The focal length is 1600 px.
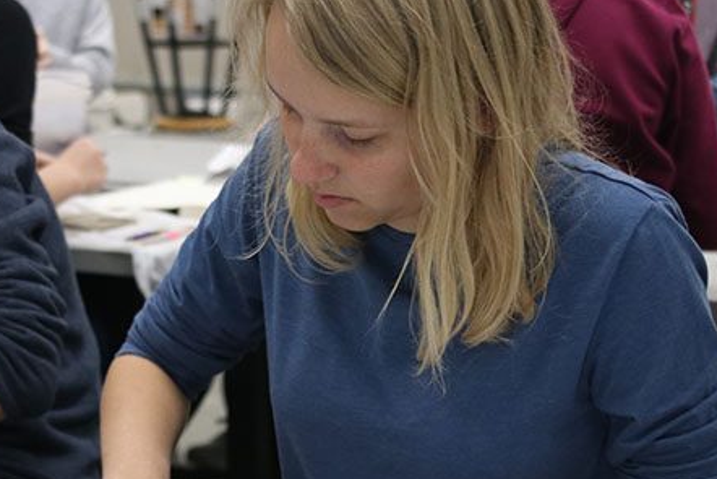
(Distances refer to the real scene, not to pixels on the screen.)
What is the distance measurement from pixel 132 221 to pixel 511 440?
150 centimetres

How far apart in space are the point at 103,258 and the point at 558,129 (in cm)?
136

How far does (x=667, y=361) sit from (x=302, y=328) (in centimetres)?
33

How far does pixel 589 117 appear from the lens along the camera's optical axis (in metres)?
2.14

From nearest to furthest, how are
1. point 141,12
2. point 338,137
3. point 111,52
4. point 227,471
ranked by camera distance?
point 338,137, point 227,471, point 111,52, point 141,12

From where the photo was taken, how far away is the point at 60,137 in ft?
10.2

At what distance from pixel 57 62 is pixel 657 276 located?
267 centimetres

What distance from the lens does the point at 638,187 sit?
1.35 meters

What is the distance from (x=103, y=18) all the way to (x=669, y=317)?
9.75ft

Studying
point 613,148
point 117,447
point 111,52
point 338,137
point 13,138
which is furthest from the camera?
point 111,52

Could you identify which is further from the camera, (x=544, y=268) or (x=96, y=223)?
(x=96, y=223)

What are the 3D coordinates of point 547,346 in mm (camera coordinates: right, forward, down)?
(156, 1328, 88)

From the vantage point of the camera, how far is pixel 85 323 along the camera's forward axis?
1954 millimetres

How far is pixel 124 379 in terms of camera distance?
1.59 metres

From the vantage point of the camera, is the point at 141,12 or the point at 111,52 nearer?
the point at 111,52

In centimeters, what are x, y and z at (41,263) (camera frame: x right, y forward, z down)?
(-35, 177, 3)

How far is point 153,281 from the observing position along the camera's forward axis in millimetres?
2481

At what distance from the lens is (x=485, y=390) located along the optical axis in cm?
135

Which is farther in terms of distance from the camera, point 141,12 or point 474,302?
point 141,12

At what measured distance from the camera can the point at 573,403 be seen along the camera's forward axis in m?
1.34

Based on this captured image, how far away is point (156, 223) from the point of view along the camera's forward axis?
2.74 metres

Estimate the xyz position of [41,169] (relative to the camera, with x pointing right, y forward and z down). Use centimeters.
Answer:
(-56, 283, -12)

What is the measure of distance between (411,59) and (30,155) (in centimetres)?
76
